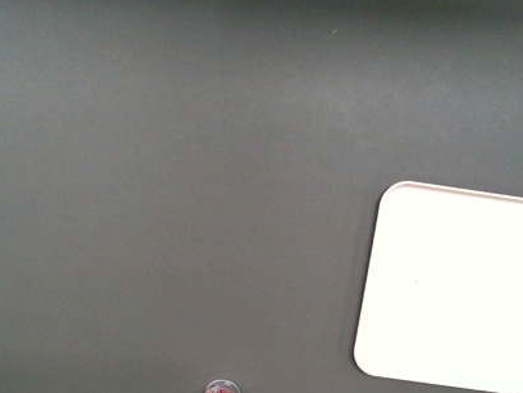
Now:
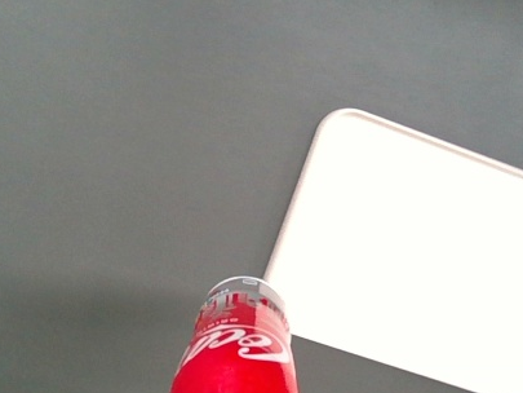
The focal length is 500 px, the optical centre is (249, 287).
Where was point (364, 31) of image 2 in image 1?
[400, 119]
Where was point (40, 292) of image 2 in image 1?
[167, 379]
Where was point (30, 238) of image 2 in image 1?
[153, 335]
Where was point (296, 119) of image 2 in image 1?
[357, 199]
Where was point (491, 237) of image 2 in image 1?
out of view
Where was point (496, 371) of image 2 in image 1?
out of view
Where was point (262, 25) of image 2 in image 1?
[316, 131]
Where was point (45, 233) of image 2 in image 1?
[165, 329]
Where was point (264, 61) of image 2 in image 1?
[322, 159]
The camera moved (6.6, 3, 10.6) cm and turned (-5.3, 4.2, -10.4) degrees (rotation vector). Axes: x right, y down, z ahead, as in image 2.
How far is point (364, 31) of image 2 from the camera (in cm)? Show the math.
Same point in image 1: (400, 119)
Lens distortion: small
With the camera's turn undone = (400, 119) rotated by (5.3, -4.2, 10.4) degrees = (397, 98)
Disparity in y = 98 - 31 = 67 px
Pixels from centre = 98 - 287 = -189 px
Depth = (focal length * move down - pixels from centre * move ahead) / disparity = (500 * 3 - (-189) * 10.6) / 67 = (1500 - (-2003.4)) / 67 = 3503.4 / 67 = 52.3 cm
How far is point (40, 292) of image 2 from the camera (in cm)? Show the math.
Same point in image 1: (167, 379)
Lens distortion: small
With the camera's turn undone = (167, 379) rotated by (5.3, -4.2, 10.4) degrees = (119, 314)
Disparity in x = 119 - 40 = 79 px
Pixels from centre = 119 - 249 = -130 px
Depth = (focal length * move right - pixels from centre * move ahead) / disparity = (500 * 6.6 - (-130) * 10.6) / 79 = (3300 - (-1378)) / 79 = 4678 / 79 = 59.2 cm
